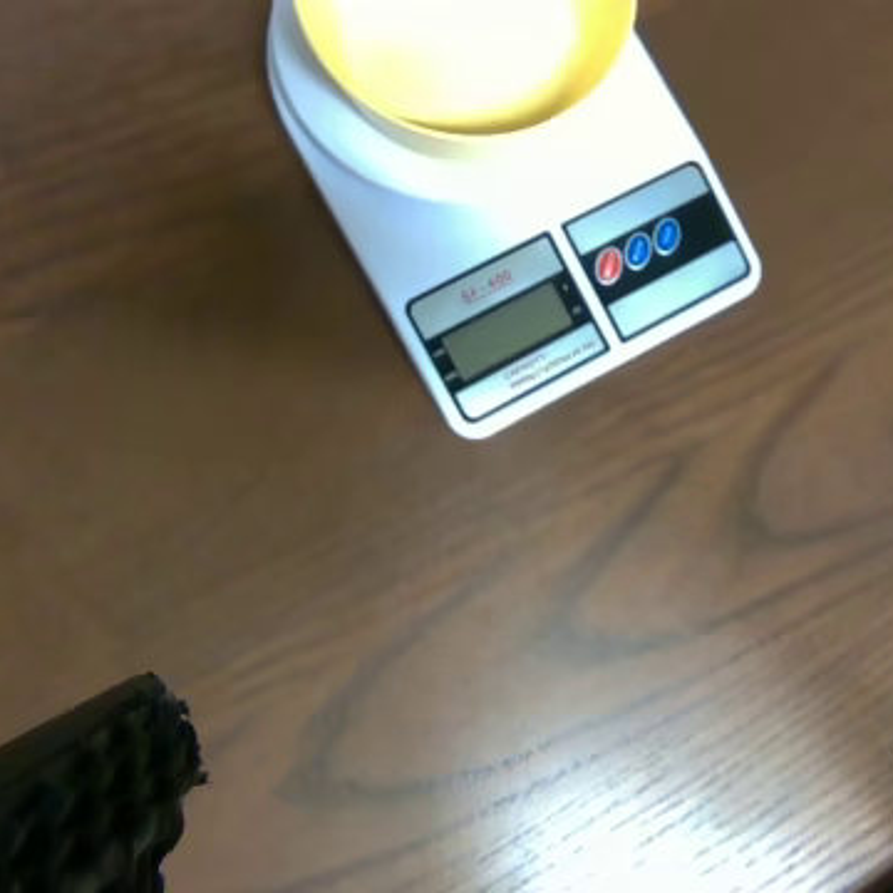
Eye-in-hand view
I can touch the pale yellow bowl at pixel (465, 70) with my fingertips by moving 3.7 cm left, 6.7 cm up and 28.1 cm forward.
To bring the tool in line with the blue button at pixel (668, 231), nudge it right.
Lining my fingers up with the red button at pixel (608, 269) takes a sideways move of 2.2 cm right.
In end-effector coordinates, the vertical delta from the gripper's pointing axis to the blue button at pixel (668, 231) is 0.4 cm up.
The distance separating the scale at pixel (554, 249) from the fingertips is 26.5 cm.
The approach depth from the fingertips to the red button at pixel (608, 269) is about 26.6 cm.
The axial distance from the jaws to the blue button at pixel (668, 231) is 27.8 cm.
